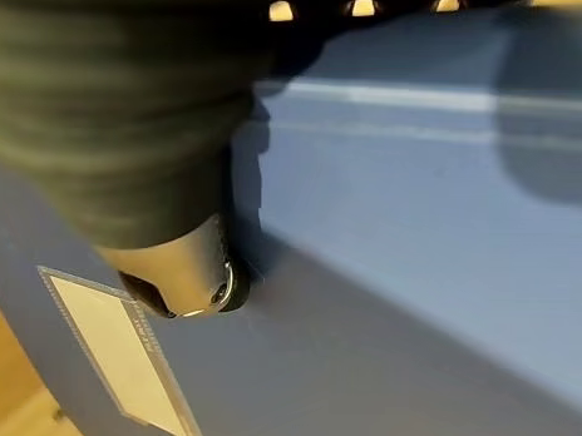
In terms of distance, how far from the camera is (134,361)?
5.56 inches

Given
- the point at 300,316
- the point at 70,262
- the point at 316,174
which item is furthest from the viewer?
the point at 70,262

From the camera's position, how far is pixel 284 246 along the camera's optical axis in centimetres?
9.0

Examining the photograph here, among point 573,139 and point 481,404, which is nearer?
point 573,139

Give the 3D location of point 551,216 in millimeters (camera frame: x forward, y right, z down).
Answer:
(64, 43, 0)

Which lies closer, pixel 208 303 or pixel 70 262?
pixel 208 303

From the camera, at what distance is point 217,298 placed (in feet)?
0.32

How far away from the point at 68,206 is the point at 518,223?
0.08 meters

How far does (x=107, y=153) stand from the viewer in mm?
67

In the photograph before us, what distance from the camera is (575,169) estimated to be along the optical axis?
58mm

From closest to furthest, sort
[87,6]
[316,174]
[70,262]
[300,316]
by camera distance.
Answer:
[87,6] < [316,174] < [300,316] < [70,262]

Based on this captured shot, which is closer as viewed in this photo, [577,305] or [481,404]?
[577,305]

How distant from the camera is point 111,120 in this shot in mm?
63

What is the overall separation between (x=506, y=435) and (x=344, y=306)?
0.05 meters

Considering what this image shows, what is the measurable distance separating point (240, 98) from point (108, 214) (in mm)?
33

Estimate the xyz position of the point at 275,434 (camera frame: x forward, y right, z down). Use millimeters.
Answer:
(125, -5, 67)

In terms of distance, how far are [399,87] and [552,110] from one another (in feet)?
0.07

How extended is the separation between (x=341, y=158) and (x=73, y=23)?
45 mm

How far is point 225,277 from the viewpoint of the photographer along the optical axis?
9.4cm

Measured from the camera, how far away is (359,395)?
0.10 metres

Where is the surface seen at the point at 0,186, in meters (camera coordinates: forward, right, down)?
(0.113, -0.080, -0.009)

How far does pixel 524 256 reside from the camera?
0.226ft

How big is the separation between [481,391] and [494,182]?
5.1 centimetres
